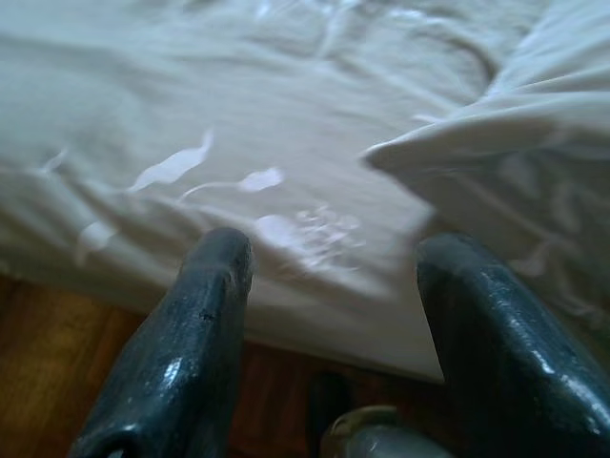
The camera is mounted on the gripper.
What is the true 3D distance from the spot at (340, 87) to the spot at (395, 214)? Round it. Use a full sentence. From the spot at (340, 87) to the spot at (395, 214) it is 4 inches.
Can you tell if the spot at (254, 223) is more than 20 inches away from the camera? no
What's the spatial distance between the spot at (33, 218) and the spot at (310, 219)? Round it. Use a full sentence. The estimated distance from the spot at (310, 219) to the spot at (33, 218) is 8 inches.
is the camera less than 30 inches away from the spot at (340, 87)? yes
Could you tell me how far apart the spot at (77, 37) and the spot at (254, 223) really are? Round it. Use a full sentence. Measured point to point, the spot at (77, 37) and the spot at (254, 223) are 8 inches apart.
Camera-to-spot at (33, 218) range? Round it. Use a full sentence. Measured from the camera, the spot at (33, 218) is 11 inches away.
